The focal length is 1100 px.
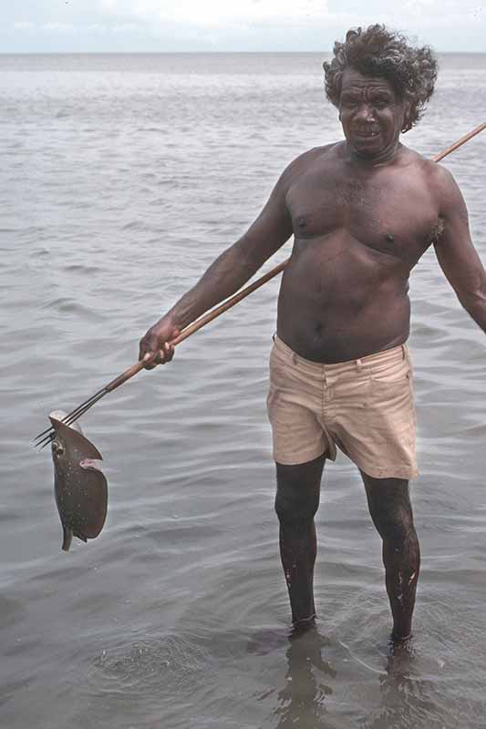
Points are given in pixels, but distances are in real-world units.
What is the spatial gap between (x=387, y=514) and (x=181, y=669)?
98cm

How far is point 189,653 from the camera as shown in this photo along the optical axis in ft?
13.4

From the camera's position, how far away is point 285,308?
3.68 metres

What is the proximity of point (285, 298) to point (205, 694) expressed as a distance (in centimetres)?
141

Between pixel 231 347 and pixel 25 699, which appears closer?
pixel 25 699

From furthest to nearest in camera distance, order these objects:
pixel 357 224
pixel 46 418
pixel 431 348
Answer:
pixel 431 348 → pixel 46 418 → pixel 357 224

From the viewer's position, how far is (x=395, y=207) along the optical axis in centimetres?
343

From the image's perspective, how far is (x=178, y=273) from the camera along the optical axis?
1021 centimetres

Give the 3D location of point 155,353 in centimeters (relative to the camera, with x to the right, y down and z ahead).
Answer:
(-30, -4, 376)

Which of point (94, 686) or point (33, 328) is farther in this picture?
point (33, 328)

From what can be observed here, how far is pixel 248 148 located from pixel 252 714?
17.7 m

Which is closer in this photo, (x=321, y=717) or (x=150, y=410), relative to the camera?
(x=321, y=717)

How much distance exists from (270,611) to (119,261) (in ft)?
22.6

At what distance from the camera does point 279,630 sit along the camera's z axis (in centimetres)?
424

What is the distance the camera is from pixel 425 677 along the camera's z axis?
3869mm

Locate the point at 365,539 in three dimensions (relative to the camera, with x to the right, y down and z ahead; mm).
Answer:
(555, 793, 4980)

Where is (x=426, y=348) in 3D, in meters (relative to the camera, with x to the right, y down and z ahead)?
(1.31, -0.11, 7.81)

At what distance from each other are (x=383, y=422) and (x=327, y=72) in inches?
45.6

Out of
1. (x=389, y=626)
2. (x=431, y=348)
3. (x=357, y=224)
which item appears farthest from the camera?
(x=431, y=348)

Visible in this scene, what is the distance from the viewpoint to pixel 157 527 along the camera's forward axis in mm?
5133

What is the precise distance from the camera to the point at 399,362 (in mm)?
3600

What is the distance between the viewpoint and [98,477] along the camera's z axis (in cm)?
370

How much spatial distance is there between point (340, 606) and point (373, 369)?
4.13ft
